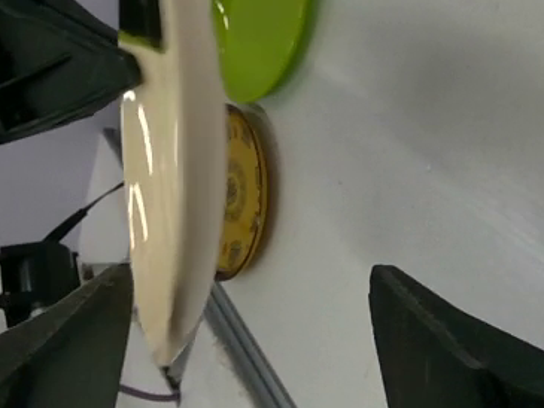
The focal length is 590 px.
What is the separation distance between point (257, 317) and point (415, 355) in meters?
0.37

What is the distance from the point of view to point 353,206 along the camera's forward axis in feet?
1.23

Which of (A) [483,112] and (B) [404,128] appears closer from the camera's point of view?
(A) [483,112]

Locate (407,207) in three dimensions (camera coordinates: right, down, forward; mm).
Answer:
(76, 2, 334)

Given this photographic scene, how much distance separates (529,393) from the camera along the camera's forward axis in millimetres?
68

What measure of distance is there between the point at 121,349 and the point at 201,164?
2.16 inches

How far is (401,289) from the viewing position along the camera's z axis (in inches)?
4.88

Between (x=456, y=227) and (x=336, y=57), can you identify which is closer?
(x=456, y=227)

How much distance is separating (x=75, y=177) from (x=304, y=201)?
1.739ft

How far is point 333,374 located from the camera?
389mm

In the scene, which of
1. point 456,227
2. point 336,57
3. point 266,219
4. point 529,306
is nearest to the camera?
point 529,306

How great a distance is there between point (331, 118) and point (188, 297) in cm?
24.0

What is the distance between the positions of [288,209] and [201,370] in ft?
0.67

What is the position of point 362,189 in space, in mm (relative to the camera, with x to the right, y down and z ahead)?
(56, -9, 365)

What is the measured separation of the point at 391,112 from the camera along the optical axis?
1.131 feet

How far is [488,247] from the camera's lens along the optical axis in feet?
0.94

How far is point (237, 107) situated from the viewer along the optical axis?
1.626ft

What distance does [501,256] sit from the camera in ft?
0.92

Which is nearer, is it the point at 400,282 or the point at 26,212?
the point at 400,282

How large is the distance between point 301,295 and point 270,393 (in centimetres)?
9.1

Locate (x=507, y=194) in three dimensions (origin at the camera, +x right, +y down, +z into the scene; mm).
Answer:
(111, -5, 279)

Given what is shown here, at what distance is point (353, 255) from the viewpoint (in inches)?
14.69

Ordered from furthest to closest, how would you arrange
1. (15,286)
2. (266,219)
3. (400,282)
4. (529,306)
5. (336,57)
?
(15,286) > (266,219) > (336,57) > (529,306) > (400,282)
